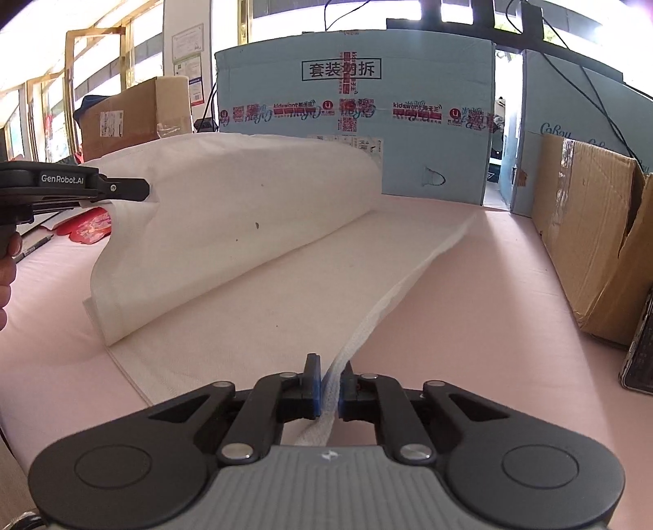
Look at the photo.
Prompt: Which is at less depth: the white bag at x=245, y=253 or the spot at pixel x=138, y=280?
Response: The spot at pixel x=138, y=280

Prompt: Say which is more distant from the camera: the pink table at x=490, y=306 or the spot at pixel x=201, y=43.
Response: The spot at pixel x=201, y=43

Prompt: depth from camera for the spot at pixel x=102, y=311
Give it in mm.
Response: 161 mm

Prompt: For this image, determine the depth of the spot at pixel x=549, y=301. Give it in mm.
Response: 221 mm

